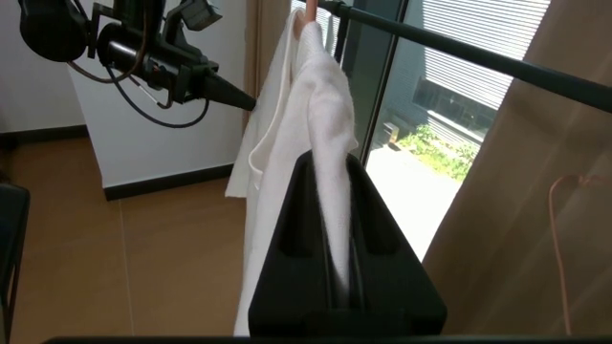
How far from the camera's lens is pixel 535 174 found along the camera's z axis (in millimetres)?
433

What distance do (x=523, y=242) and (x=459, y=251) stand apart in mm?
108

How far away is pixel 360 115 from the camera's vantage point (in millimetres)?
810

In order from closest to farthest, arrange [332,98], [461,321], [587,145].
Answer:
[332,98], [587,145], [461,321]

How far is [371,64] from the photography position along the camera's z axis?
74.3 cm

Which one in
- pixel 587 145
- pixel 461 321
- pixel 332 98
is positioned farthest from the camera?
pixel 461 321

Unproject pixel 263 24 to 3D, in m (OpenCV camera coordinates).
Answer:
(-0.105, -0.365, 0.763)

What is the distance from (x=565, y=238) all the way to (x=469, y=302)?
20.6cm

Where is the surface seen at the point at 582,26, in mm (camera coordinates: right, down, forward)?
(332, -174, 368)

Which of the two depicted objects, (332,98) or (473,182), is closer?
(332,98)

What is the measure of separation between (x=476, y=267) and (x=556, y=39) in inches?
14.14

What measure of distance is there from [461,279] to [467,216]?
121 mm

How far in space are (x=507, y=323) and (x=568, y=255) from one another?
0.16 metres

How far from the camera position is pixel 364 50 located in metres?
0.72

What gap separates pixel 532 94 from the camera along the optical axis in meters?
0.42

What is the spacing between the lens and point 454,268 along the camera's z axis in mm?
557

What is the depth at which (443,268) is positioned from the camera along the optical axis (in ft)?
1.89

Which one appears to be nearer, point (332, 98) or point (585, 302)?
point (332, 98)

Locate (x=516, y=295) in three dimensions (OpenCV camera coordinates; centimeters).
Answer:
(32.4, 19.2, 47.1)

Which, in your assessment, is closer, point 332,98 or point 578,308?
point 332,98

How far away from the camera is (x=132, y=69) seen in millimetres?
356

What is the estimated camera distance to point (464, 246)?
534 mm
